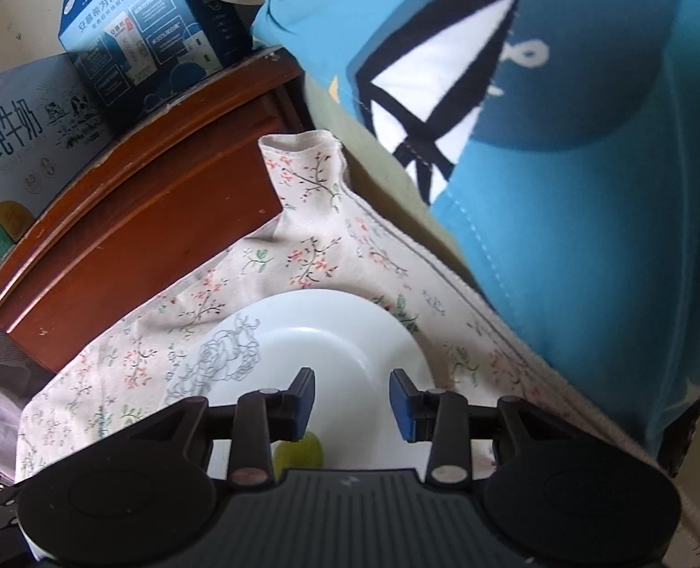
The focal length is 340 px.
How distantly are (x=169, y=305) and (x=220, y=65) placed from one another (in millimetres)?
312

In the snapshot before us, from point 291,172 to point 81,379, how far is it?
35.0cm

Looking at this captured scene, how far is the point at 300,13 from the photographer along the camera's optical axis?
139 millimetres

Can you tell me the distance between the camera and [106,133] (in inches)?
16.13

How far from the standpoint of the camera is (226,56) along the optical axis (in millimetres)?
355

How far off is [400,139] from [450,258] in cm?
5.0

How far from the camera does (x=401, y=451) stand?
0.562ft

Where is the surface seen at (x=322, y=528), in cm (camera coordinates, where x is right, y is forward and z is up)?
(-0.4, 4.3, -3.8)

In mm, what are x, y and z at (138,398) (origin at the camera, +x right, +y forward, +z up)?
(-197, 259, -105)

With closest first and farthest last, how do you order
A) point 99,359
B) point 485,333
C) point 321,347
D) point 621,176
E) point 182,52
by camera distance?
point 621,176 < point 485,333 < point 321,347 < point 99,359 < point 182,52

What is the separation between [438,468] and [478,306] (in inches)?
2.67

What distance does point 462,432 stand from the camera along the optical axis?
0.071 meters

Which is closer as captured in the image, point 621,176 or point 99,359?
point 621,176

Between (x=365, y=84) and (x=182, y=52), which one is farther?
(x=182, y=52)

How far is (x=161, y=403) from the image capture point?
24.7 centimetres

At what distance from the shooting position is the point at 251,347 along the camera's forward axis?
0.250 metres

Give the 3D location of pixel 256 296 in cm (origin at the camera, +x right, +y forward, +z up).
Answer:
(-8.2, 29.1, -1.0)

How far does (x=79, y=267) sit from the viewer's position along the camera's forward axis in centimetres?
26.9

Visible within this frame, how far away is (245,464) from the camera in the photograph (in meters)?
0.059

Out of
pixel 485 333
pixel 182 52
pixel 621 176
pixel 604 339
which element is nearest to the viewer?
pixel 621 176

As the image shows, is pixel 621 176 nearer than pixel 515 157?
Yes

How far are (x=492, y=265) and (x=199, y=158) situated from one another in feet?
0.866

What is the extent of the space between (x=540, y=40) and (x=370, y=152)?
133 millimetres
